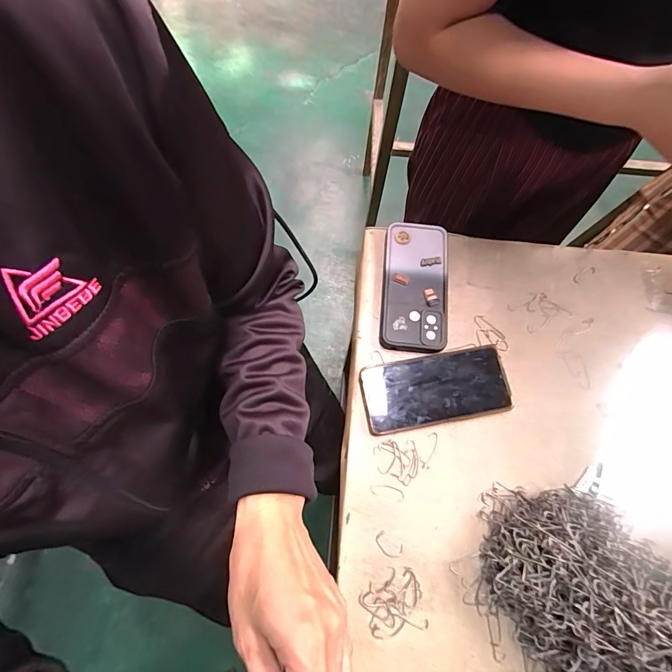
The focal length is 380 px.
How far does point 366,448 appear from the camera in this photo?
0.42 metres

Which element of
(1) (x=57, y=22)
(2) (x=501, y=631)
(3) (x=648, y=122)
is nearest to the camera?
(1) (x=57, y=22)

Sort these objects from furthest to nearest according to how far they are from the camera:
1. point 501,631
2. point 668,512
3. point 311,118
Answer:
point 311,118 > point 668,512 > point 501,631

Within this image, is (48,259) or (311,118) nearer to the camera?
(48,259)

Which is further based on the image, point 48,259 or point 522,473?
point 522,473

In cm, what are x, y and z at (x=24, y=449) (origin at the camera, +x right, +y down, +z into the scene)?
(-16.4, 6.0, 19.8)

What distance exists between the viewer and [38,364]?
0.577 ft

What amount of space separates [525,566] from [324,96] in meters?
1.75

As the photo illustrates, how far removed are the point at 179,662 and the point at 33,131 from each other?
4.224ft

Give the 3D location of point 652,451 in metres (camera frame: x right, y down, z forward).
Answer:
(0.364, 0.133, 0.433)

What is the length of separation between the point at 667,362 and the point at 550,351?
0.15 meters

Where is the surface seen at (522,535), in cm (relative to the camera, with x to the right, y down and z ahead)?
(18.0, 19.3, 36.3)

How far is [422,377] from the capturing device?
43.6 centimetres

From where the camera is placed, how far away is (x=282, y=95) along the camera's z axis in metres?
1.58

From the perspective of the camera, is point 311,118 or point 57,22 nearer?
point 57,22

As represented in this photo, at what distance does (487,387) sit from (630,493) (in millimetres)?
191

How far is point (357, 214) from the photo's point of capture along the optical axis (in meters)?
1.41

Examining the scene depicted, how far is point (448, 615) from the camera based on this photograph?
1.231ft

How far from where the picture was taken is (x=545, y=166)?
0.47 meters

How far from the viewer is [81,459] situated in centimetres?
22.0

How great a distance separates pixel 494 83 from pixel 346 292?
98.7cm

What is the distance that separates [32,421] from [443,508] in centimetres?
37.5

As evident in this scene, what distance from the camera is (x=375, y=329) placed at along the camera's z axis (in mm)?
465
